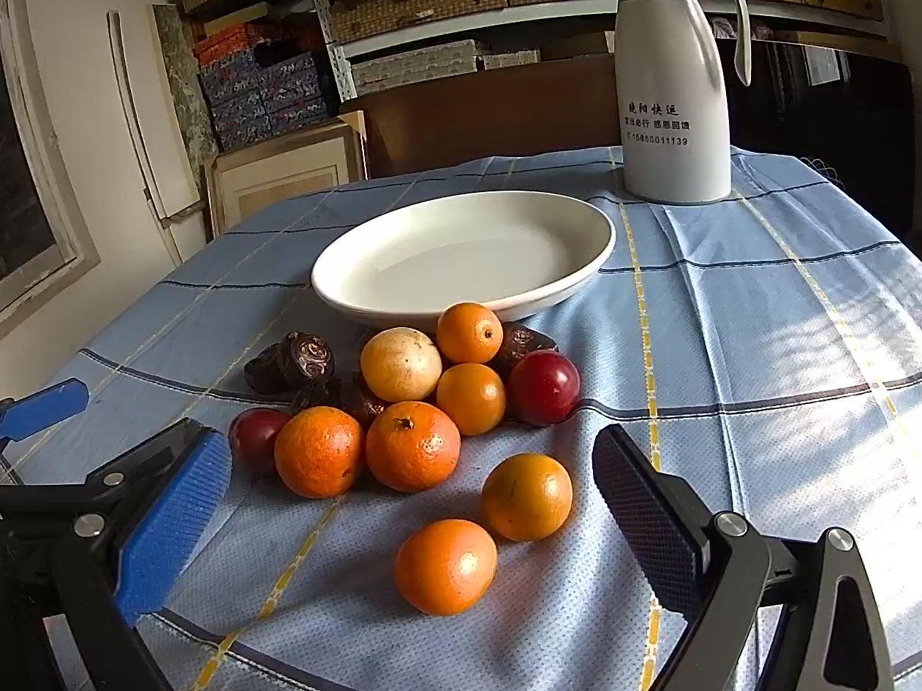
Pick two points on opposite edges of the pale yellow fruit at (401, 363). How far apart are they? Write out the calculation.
True span ≈ 4.2 cm
Opposite edges: (360, 367), (441, 360)
Apparent span = √((441 − 360)² + (367 − 360)²) = 81 px
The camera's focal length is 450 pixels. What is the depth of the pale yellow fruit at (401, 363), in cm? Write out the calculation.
Distance from the camera = focal length × true span / apparent span = 450 × 4.2 / 81 = 23.3 cm
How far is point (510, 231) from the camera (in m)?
0.444
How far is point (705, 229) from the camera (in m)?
0.371
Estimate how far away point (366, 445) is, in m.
0.204
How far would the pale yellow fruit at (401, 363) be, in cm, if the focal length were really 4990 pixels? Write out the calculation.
Distance from the camera = focal length × true span / apparent span = 4990 × 4.2 / 81 = 258.7 cm
